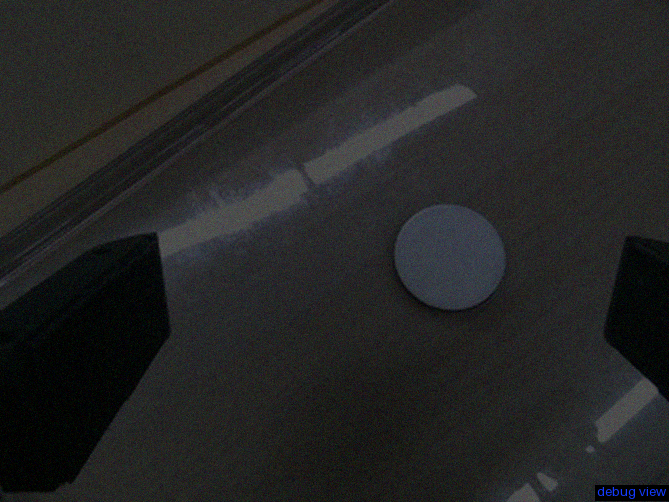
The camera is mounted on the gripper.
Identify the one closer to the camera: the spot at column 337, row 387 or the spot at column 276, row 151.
spot at column 337, row 387
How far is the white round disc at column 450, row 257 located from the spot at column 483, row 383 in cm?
4.0
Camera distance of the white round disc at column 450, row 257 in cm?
14.5
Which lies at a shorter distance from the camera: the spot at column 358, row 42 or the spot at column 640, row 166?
spot at column 640, row 166
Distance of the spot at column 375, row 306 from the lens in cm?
14.7
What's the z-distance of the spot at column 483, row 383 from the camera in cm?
13.8
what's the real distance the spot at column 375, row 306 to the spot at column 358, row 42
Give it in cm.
10.6
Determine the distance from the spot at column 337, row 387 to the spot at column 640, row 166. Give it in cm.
13.0
